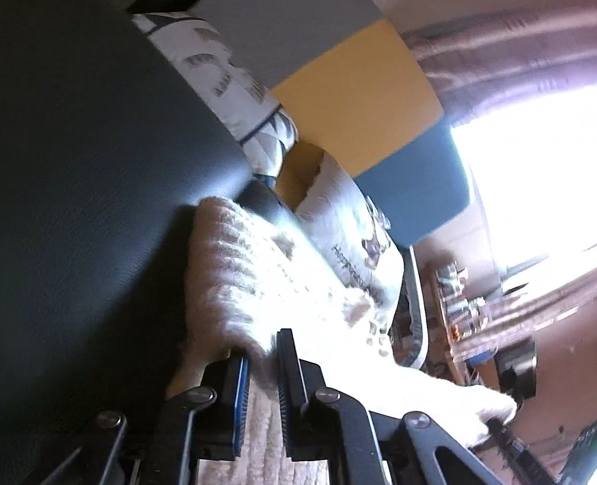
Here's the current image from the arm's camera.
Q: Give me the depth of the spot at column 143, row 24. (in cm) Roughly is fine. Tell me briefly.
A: About 45 cm.
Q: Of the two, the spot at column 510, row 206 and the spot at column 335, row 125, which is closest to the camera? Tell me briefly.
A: Going with the spot at column 335, row 125.
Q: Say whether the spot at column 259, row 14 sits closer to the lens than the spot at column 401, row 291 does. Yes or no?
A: Yes.
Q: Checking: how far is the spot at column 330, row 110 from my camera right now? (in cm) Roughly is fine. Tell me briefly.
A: Estimated at 85 cm.
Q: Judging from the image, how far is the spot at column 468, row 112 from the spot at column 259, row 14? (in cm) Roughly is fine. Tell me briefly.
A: Somewhere around 79 cm.
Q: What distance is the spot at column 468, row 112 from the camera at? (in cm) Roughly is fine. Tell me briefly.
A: Estimated at 90 cm.
